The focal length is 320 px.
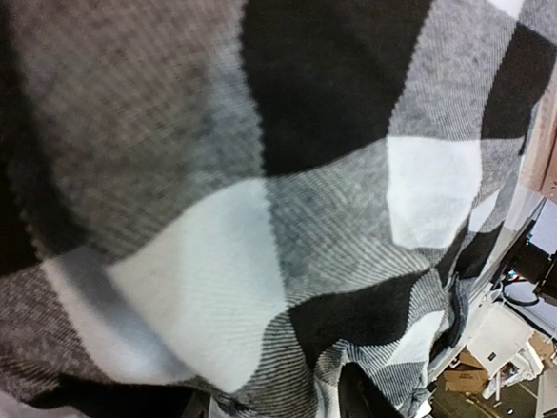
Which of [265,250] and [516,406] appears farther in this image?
[516,406]

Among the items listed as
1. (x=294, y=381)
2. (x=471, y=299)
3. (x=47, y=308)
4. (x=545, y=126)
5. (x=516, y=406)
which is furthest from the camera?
(x=516, y=406)

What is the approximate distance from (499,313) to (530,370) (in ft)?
2.143

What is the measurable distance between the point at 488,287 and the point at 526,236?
130mm

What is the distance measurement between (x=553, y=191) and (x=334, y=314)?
535 mm

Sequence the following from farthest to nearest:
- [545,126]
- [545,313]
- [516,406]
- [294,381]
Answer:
[516,406], [545,313], [545,126], [294,381]

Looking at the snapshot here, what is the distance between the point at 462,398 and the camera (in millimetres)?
3387

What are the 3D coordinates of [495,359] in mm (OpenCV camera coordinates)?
(632, 434, 727)

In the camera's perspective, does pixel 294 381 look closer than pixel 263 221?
No

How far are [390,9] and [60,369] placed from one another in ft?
0.314

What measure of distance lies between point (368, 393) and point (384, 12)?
0.086 metres

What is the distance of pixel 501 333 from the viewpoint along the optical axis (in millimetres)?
714

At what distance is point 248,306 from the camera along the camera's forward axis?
0.209ft

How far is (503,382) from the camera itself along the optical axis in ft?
10.088

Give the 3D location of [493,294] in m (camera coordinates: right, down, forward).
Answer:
(0.458, 0.181, 0.570)

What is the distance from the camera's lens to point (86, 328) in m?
0.052

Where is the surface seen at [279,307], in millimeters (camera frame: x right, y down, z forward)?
(0, 21, 68)

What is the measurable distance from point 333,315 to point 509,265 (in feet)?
1.814

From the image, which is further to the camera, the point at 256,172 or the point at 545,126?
the point at 545,126

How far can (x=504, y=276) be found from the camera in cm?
49.4

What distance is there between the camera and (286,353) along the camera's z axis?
75 millimetres

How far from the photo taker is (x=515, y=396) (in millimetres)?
2874

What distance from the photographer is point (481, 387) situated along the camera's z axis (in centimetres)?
328.2
